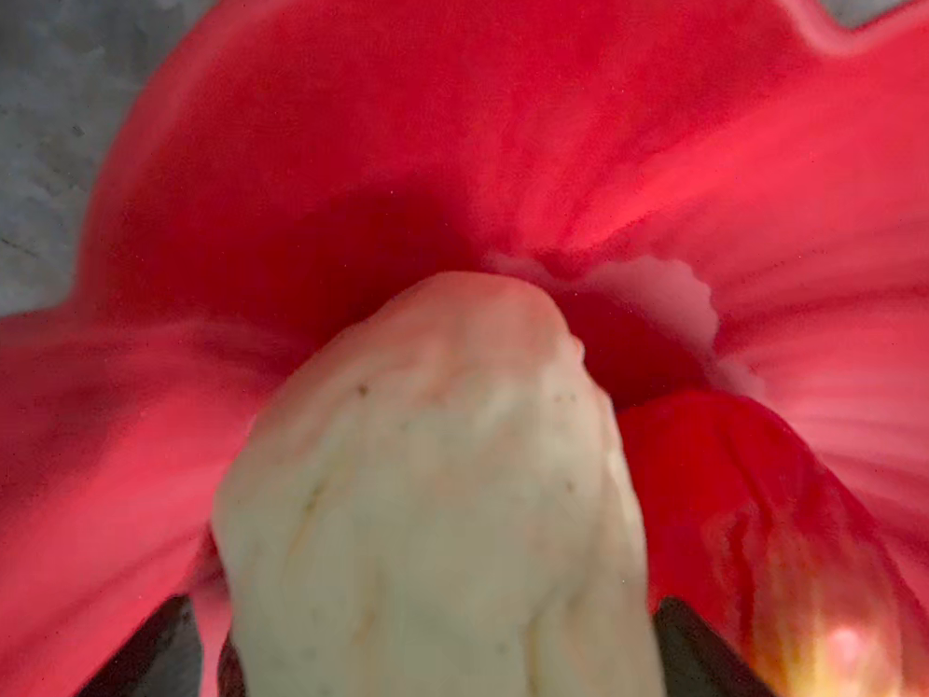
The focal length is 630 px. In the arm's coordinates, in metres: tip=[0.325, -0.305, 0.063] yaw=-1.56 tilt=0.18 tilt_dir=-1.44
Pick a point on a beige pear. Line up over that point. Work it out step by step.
Beige pear: at (440, 515)
Going straight down, the gripper lands at: (383, 394)
Gap right in the picture ≈ 0.000 m
Gap up in the picture ≈ 0.027 m, after correcting for the viewing angle (in raw pixels, the point is below the landing spot)
Picture right, in the arm's axes = (cos(yaw), sin(yaw)) = (cos(-1.56), sin(-1.56)) = (0.011, -1.000)
Picture up, in the arm's axes = (-sin(yaw), cos(yaw)) = (1.000, 0.011)
Move = gap right * picture right + gap up * picture up = 0.000 * (0.011, -1.000) + 0.027 * (1.000, 0.011) = (0.027, 0.000) m
Target = tip + move = (0.325, -0.305) + (0.027, 0.000) = (0.352, -0.305) m
Distance to move = sqrt(0.027^2 + 0.000^2) = 0.027 m
Lined up already (within 0.02 m)? 0.027 >= 0.02, so no
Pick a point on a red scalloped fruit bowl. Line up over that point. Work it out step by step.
Red scalloped fruit bowl: at (508, 78)
Going straight down, the gripper lands at: (383, 394)
Gap right in the picture ≈ 0.015 m
Gap up in the picture ≈ 0.071 m
Picture right, in the arm's axes = (cos(yaw), sin(yaw)) = (cos(-1.56), sin(-1.56)) = (0.011, -1.000)
Picture up, in the arm's axes = (-sin(yaw), cos(yaw)) = (1.000, 0.011)
Move = gap right * picture right + gap up * picture up = 0.015 * (0.011, -1.000) + 0.071 * (1.000, 0.011) = (0.071, -0.014) m
Target = tip + move = (0.325, -0.305) + (0.071, -0.014) = (0.396, -0.319) m
Distance to move = sqrt(0.071^2 + (-0.014)^2) = 0.072 m
Lined up already (within 0.02 m)? 0.072 >= 0.02, so no
